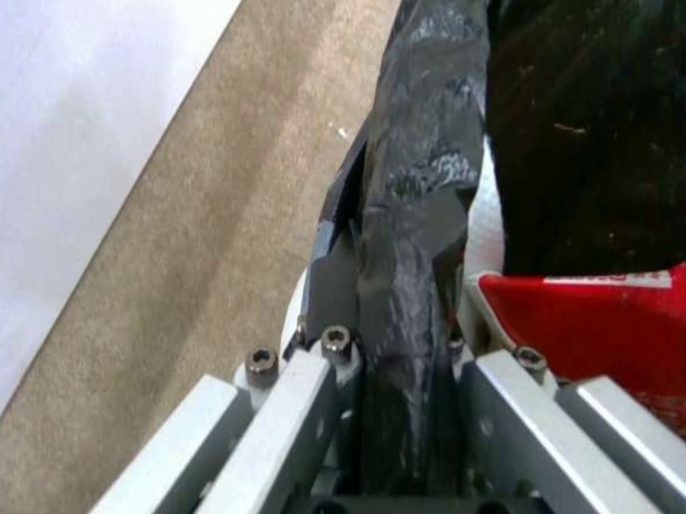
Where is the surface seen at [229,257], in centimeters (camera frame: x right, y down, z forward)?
(-14.8, 0.0, 48.7)

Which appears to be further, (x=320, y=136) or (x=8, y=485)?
(x=320, y=136)

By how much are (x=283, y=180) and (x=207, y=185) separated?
0.343ft

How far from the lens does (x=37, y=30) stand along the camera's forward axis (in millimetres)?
272

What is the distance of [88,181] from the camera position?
392 mm

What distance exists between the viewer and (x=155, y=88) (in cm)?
44.2

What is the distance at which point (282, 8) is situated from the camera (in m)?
0.614

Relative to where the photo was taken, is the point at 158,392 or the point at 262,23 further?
the point at 262,23

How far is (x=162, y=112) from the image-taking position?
480 millimetres

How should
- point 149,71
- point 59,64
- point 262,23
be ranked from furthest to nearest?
point 262,23 > point 149,71 > point 59,64

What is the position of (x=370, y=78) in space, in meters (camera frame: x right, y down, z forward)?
(0.045, -0.223, 0.624)

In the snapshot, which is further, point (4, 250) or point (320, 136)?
point (320, 136)

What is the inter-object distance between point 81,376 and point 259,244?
232mm

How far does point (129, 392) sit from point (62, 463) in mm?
80

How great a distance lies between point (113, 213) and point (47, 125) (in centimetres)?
15.6

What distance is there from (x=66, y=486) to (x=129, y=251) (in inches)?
7.99

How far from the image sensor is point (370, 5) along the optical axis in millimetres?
671

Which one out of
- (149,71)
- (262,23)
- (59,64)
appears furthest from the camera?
(262,23)

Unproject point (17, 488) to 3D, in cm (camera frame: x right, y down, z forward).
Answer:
(-33.7, 17.9, 37.9)

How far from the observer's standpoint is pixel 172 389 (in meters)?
0.434

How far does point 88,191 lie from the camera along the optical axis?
0.398 meters

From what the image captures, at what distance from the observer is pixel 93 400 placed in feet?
1.357

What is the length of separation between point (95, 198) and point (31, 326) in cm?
11.8
